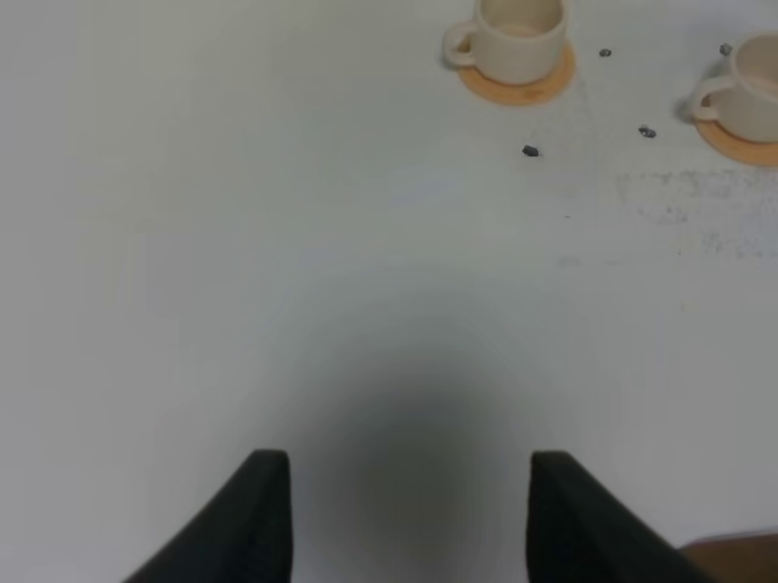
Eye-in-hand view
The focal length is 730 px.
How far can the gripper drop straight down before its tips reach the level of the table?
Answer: The tips are 213mm up.
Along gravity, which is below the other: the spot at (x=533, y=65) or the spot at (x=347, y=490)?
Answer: The spot at (x=347, y=490) is lower.
